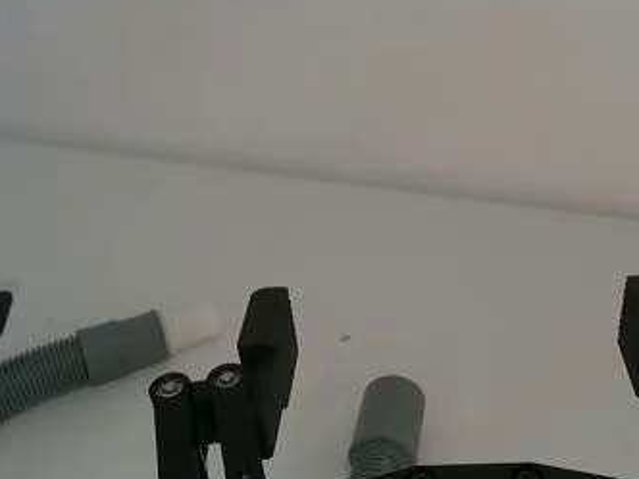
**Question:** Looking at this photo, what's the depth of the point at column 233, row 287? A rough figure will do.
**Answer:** Approximately 433 mm.

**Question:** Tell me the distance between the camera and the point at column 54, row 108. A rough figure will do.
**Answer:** Roughly 568 mm.

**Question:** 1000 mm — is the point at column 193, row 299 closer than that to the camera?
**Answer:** Yes

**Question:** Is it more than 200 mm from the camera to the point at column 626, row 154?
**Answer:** Yes

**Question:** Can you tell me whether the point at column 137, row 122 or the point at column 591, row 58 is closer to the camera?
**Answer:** The point at column 591, row 58 is the nearer one.

